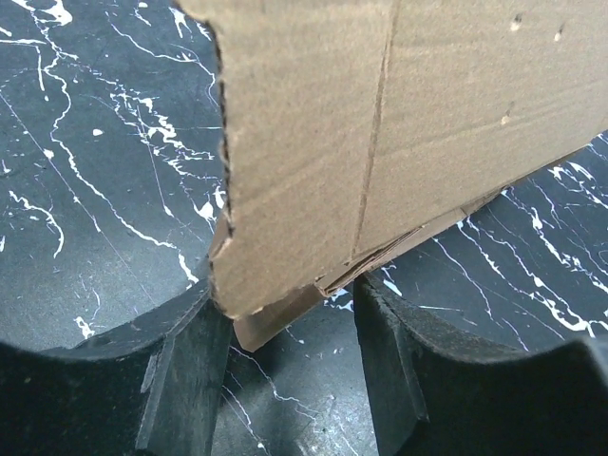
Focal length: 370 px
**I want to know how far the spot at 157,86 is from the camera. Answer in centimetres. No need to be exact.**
23cm

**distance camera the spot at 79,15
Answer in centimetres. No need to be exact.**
24cm

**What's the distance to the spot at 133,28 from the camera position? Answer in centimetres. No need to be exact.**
25cm

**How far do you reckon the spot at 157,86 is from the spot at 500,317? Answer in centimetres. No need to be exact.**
26cm

